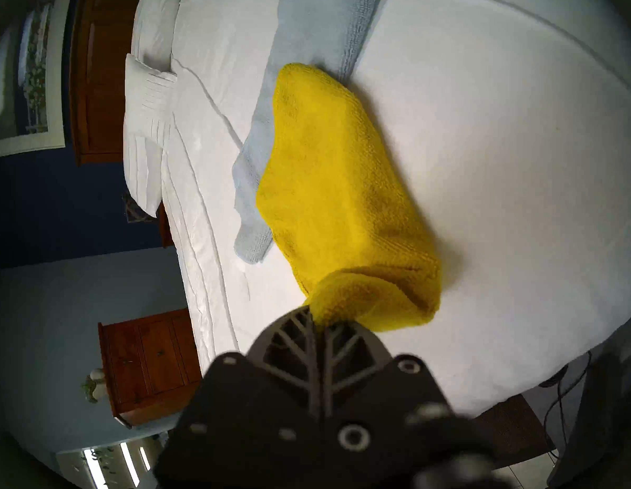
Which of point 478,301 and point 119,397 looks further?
point 119,397

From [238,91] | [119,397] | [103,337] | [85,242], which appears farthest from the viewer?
[85,242]

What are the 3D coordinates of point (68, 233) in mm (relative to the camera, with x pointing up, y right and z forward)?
(94, -2228, 1954)

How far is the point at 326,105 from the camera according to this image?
159 millimetres

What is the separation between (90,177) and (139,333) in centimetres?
127.2

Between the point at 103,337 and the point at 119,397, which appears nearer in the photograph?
the point at 119,397

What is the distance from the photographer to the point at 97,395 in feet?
4.558

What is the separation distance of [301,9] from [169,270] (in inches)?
108.25

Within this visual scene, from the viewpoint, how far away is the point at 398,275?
130mm

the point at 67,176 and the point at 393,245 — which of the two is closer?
the point at 393,245

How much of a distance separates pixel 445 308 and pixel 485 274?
0.029 m

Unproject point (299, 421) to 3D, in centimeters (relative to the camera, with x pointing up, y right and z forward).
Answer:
(-4.0, -0.4, 5.4)

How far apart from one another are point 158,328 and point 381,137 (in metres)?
1.990

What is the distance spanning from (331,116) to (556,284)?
5.94 inches

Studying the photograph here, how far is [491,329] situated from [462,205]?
64mm

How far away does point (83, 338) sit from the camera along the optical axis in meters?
1.729

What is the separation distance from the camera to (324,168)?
17.2 cm

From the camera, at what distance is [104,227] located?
212.3cm

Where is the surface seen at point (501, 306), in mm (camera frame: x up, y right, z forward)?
(-30, 89, 113)

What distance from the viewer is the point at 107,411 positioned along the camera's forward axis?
1.426 metres

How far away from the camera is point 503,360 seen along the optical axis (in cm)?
11.9

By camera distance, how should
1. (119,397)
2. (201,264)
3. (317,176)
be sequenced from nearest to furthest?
(317,176)
(201,264)
(119,397)

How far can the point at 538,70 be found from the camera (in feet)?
0.265
